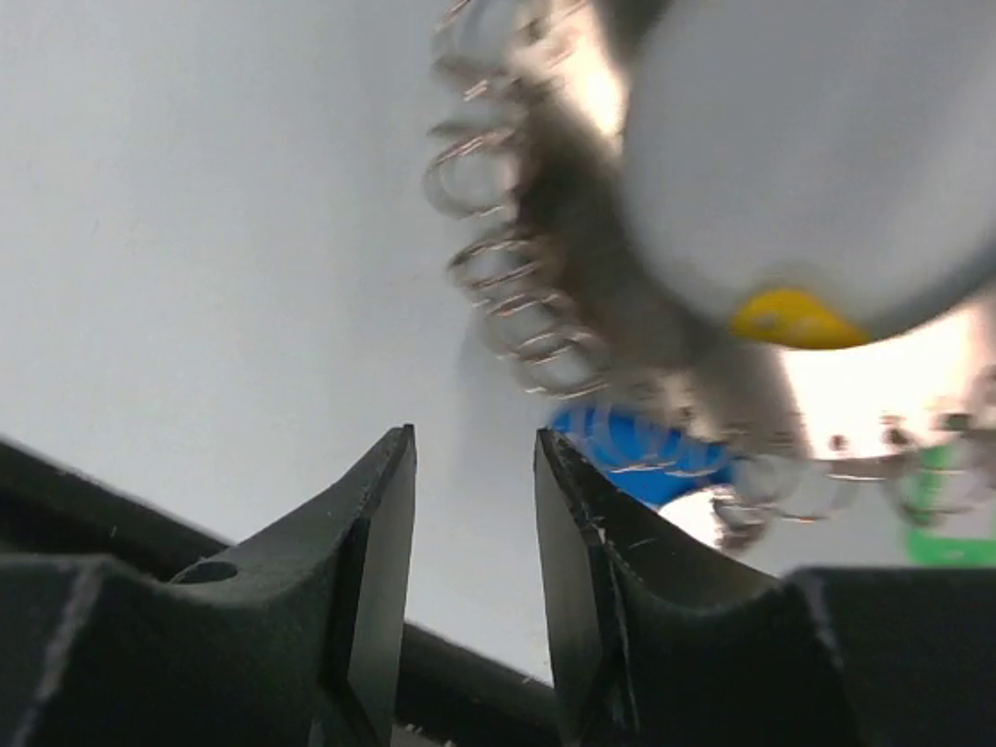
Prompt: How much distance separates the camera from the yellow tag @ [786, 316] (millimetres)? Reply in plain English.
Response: In camera coordinates, the yellow tag @ [786, 316] has a depth of 159 millimetres.

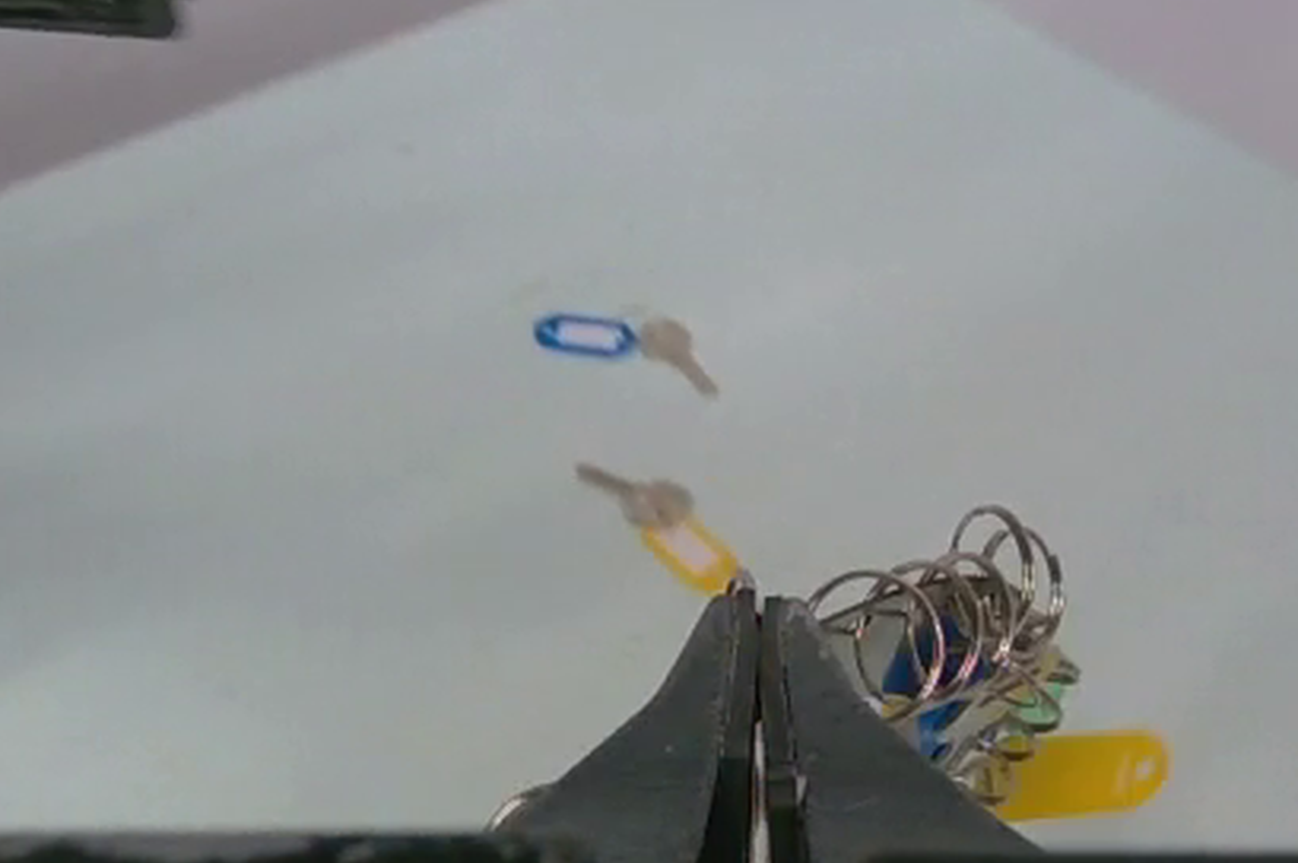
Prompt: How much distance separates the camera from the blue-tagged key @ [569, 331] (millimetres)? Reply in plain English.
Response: In camera coordinates, the blue-tagged key @ [569, 331] has a depth of 597 millimetres.

